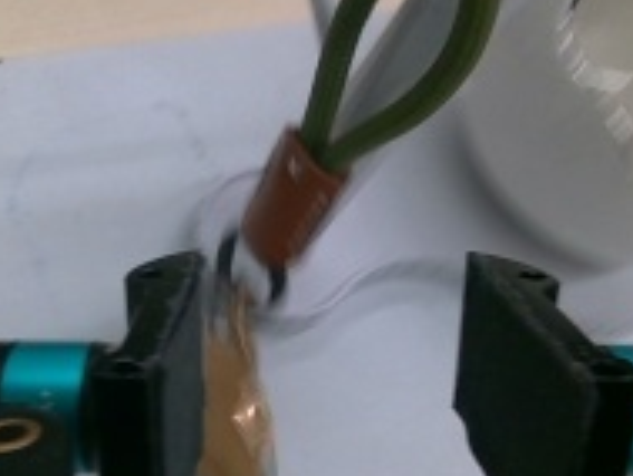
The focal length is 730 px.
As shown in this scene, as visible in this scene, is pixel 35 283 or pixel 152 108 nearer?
pixel 35 283

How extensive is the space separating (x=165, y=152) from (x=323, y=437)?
0.12 metres

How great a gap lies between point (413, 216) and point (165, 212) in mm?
92

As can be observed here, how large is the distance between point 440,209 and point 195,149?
96 mm

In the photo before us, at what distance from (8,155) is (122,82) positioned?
53 millimetres

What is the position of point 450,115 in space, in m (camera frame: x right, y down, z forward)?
(0.055, -0.050, 0.308)

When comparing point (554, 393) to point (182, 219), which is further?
point (182, 219)

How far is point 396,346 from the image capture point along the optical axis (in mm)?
265

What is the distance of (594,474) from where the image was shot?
76 millimetres

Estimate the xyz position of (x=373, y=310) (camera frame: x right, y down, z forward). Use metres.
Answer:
(0.020, 0.027, 0.269)

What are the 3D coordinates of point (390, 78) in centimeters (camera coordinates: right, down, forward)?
(1.5, -3.4, 16.0)

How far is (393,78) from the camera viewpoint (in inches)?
6.27

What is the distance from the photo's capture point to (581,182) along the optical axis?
9.48 inches

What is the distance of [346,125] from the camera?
0.17 m

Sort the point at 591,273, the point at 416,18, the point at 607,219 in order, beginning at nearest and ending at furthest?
the point at 416,18
the point at 607,219
the point at 591,273

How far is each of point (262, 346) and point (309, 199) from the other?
3.02 inches

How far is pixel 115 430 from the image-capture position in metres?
0.07

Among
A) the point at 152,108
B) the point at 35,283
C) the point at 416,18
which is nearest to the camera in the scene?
the point at 416,18

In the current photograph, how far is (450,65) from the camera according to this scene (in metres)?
0.15

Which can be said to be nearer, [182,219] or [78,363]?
[78,363]

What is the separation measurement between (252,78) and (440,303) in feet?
0.38

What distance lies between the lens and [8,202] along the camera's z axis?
0.23m

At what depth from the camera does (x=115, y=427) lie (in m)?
0.07
